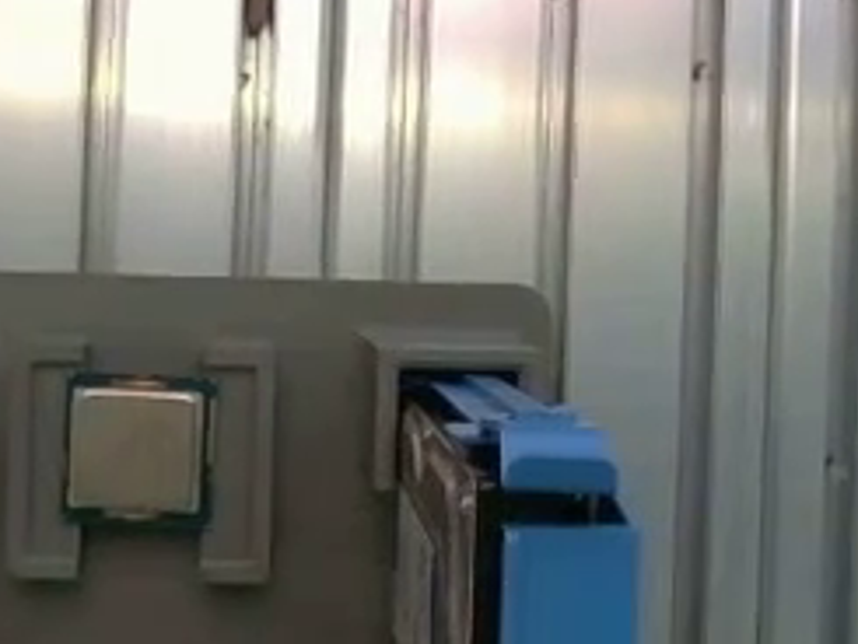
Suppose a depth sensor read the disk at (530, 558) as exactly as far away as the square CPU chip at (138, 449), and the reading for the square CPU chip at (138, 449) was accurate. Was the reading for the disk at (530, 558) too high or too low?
Too high

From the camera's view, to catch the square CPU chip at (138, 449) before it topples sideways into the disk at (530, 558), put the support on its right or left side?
Right

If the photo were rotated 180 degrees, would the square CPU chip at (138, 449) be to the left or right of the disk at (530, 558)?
Right

